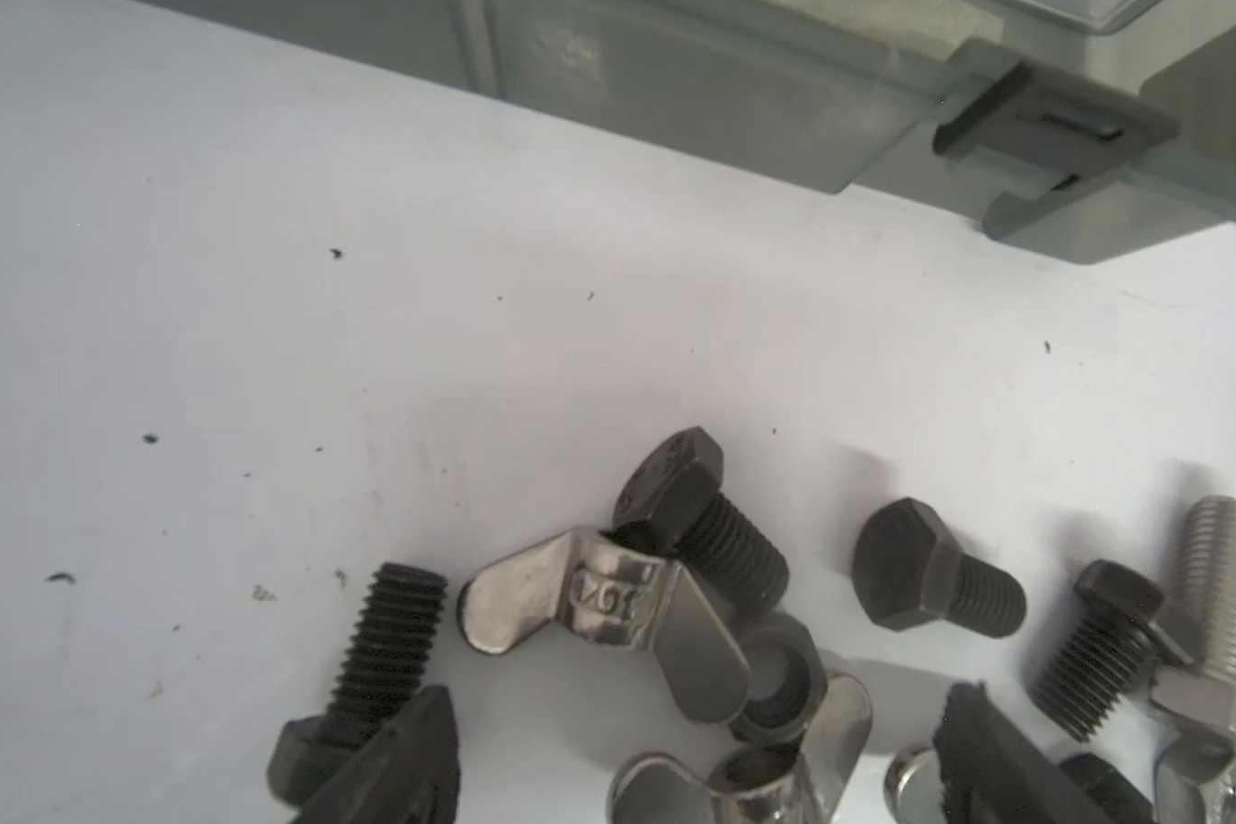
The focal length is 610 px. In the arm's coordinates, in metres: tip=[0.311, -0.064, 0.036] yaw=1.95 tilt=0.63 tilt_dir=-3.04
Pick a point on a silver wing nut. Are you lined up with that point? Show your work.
Silver wing nut: pixel (735, 819)
Spot straight below the gripper: (677, 689)
Offset right in the picture ≈ 0.011 m
Offset up in the picture ≈ -0.021 m
Picture right, in the arm's axes = (cos(yaw), sin(yaw)) = (cos(1.95), sin(1.95)) = (-0.370, 0.929)
Picture up, in the arm's axes = (-sin(yaw), cos(yaw)) = (-0.929, -0.370)
Move = offset right * picture right + offset up * picture up = 0.011 * (-0.370, 0.929) + (-0.021) * (-0.929, -0.370) = (0.015, 0.018) m
Target = tip + move = (0.311, -0.064) + (0.015, 0.018) = (0.326, -0.046) m
Length of the move = sqrt(0.015^2 + 0.018^2) = 0.023 m
Lined up (within 0.02 m)? 0.023 >= 0.02, so no
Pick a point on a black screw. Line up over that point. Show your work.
Black screw: pixel (376, 656)
Spot straight below the gripper: (677, 689)
Offset right in the picture ≈ -0.050 m
Offset up in the picture ≈ 0.009 m
Picture right, in the arm's axes = (cos(yaw), sin(yaw)) = (cos(1.95), sin(1.95)) = (-0.370, 0.929)
Picture up, in the arm's axes = (-sin(yaw), cos(yaw)) = (-0.929, -0.370)
Move = offset right * picture right + offset up * picture up = -0.050 * (-0.370, 0.929) + 0.009 * (-0.929, -0.370) = (0.010, -0.050) m
Target = tip + move = (0.311, -0.064) + (0.010, -0.050) = (0.321, -0.114) m
Length of the move = sqrt(0.010^2 + (-0.050)^2) = 0.051 m
Lined up already (within 0.02 m)? 0.051 >= 0.02, so no
